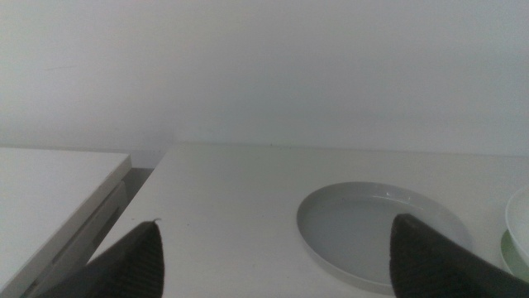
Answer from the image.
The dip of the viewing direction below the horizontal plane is 25°.
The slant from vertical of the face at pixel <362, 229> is 90°.
